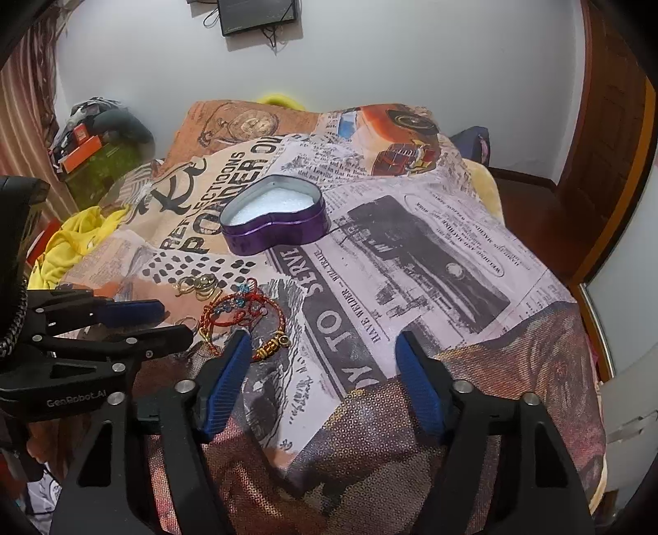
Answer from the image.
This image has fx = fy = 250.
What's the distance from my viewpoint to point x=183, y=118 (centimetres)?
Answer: 121.5
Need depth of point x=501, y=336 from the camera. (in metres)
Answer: 0.130
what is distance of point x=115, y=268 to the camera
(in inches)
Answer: 7.8
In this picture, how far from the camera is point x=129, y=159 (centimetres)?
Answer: 122.0
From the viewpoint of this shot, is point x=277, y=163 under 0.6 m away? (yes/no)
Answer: yes
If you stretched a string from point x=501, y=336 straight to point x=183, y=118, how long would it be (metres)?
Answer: 1.782
